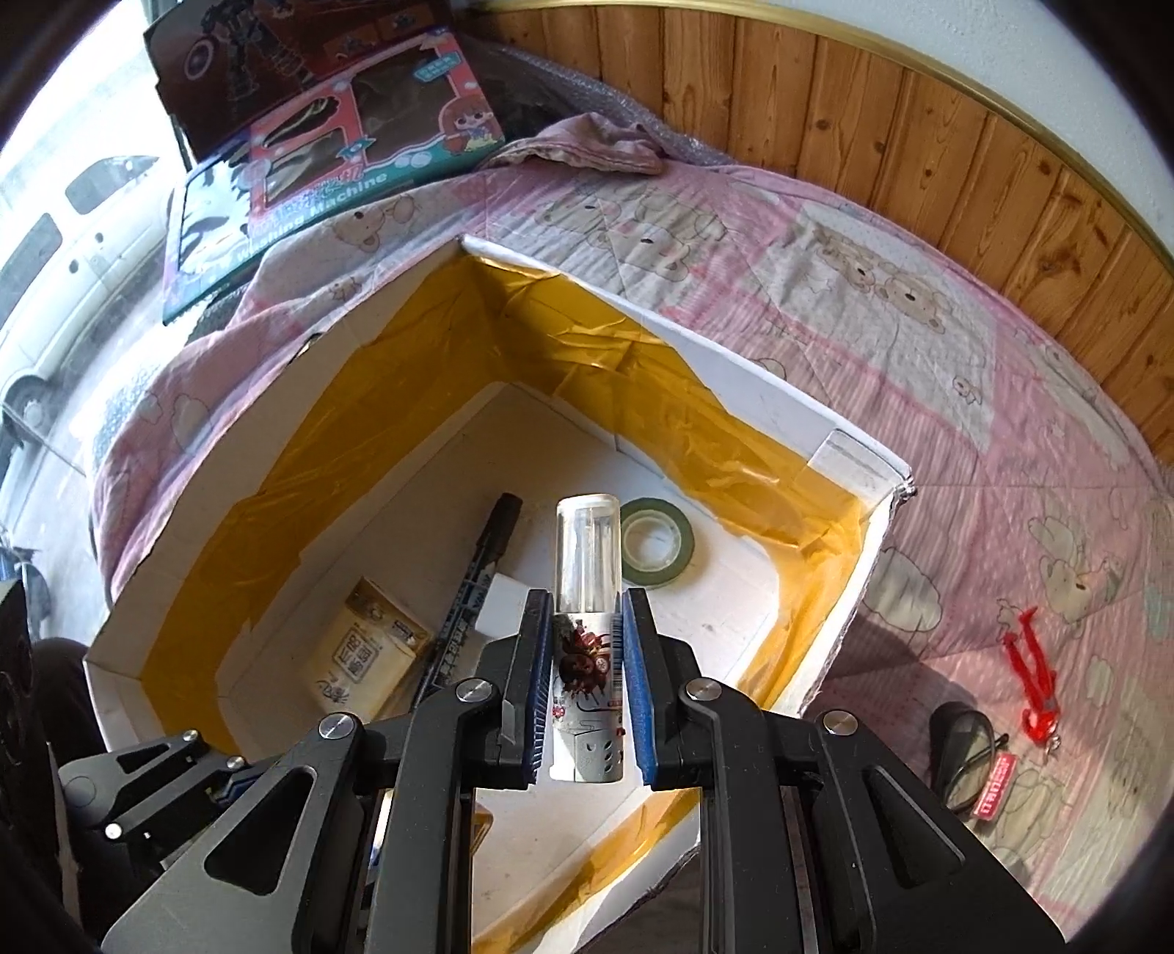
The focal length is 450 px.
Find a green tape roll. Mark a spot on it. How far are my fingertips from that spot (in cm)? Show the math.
Where the fingertips would meet: at (585, 610), depth ≈ 12.9 cm
Green tape roll: at (658, 541), depth ≈ 23.7 cm
Ahead = object depth - fingertip depth = 23.7 - 12.9 = 10.8 cm
Right of the fingertips ≈ 4.0 cm
Down from the fingertips ≈ -0.7 cm
Straight-line distance = sqrt(ahead^2 + right^2 + down^2) = sqrt(10.8^2 + 4.0^2 + (-0.7)^2) = 11.5 cm
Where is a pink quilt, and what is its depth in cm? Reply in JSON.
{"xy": [841, 282], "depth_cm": 32.9}
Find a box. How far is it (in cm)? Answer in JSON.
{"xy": [486, 372], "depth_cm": 27.4}
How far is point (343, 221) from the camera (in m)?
0.369
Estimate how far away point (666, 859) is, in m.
0.083
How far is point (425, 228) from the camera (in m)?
0.408
